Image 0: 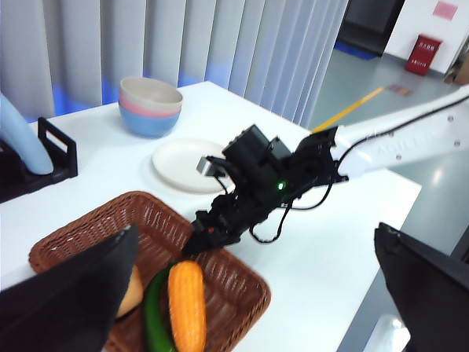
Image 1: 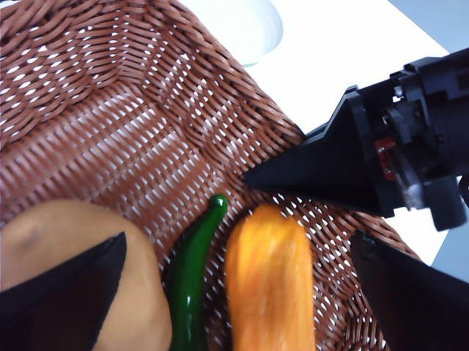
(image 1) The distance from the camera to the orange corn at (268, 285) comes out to 20.6 cm.
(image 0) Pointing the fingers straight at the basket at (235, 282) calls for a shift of 3.3 cm left and 28.0 cm down.
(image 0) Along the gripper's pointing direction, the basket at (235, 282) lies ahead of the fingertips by 32.2 cm.
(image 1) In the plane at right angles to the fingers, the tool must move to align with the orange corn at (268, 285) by 1.7 cm right and 6.4 cm down.
